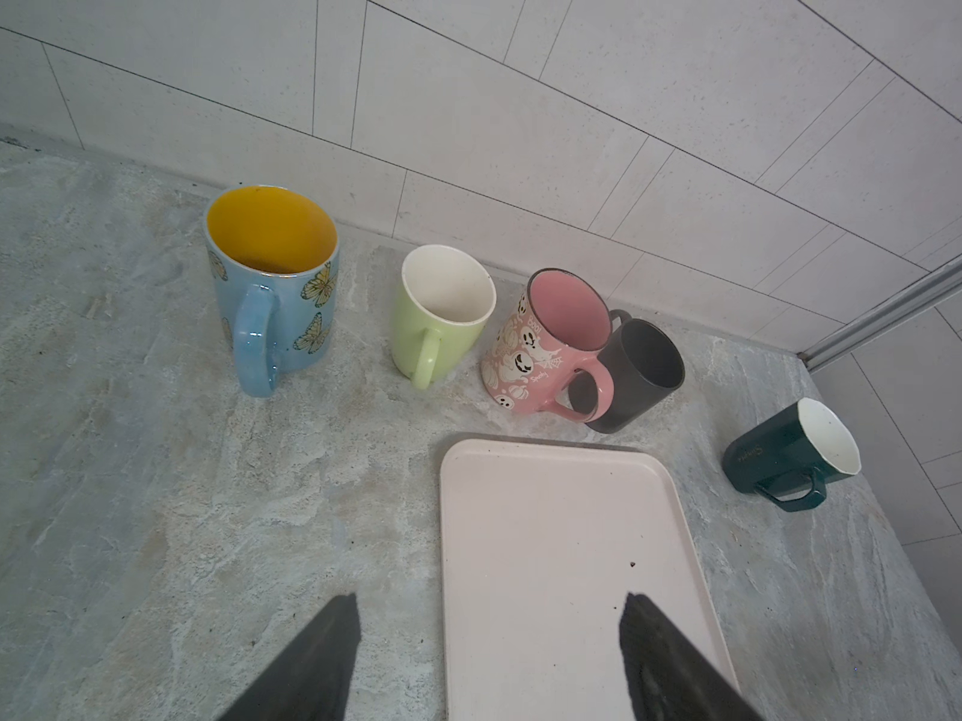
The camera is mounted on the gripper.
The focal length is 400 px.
Is it false or true that the light green mug at 439,324 lies on the side of the blue butterfly mug at 275,292 opposite the right? Answer: false
If the black mug at 637,374 were packed so it is in the same image column as the light green mug at 439,324, would that mean pushing it right? Answer: no
A cursor meant for the blue butterfly mug at 275,292 was placed on the black mug at 637,374 by mistake. Which direction, as seen in this photo, corrects it: right or left? Answer: left
